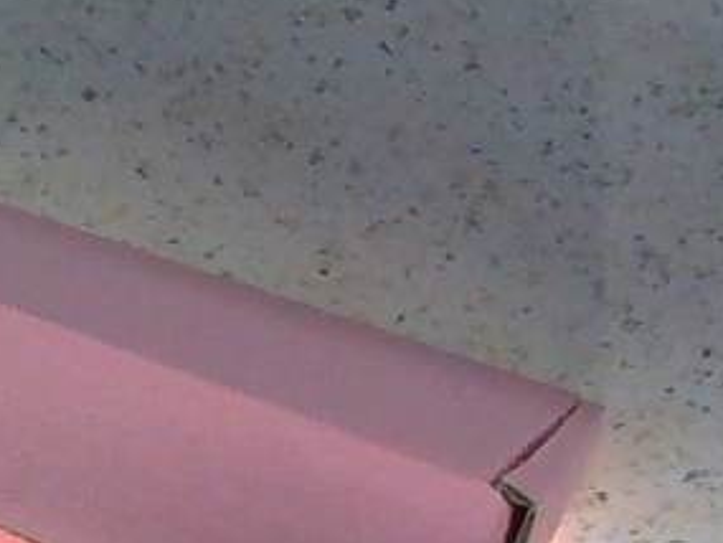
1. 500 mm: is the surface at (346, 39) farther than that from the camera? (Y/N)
N
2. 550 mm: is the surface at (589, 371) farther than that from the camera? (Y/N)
N
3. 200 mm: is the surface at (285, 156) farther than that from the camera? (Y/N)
Y
